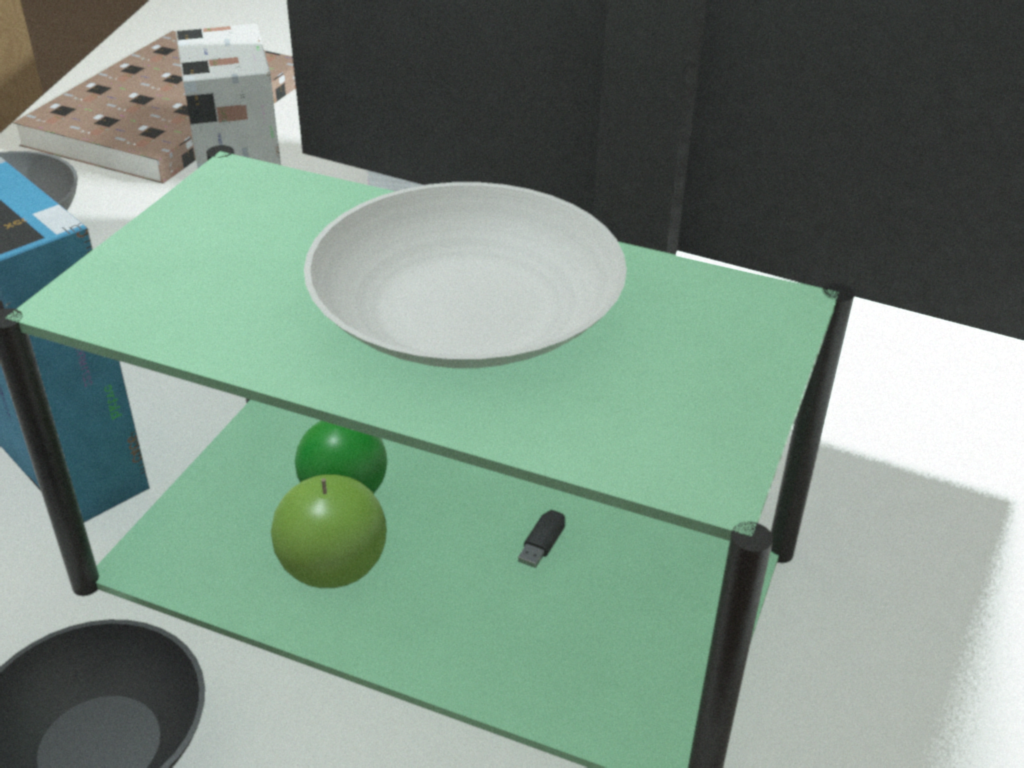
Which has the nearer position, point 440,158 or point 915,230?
point 915,230

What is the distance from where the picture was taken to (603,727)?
625 mm

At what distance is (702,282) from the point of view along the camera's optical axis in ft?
2.024

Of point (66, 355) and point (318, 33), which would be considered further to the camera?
point (318, 33)

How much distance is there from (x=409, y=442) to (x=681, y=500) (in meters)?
0.120

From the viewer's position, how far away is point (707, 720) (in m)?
0.541

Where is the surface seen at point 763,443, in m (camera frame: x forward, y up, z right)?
(0.520, -0.026, 0.109)

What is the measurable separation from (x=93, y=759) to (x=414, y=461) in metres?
0.269

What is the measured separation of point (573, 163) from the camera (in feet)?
2.742

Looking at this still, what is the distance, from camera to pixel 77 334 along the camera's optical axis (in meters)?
0.574

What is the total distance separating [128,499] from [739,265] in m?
0.433

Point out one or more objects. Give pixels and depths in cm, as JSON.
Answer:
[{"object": "monitor", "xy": [708, 127], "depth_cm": 77.5}, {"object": "USB stick", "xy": [542, 538], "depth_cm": 71.7}]

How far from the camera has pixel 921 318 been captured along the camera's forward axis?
929 mm

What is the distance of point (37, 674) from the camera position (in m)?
0.628

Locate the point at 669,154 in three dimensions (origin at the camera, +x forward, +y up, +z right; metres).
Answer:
(0.768, 0.147, 0.101)

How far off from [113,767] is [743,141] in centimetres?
52.1

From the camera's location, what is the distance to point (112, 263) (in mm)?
622

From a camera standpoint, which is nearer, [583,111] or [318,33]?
[583,111]
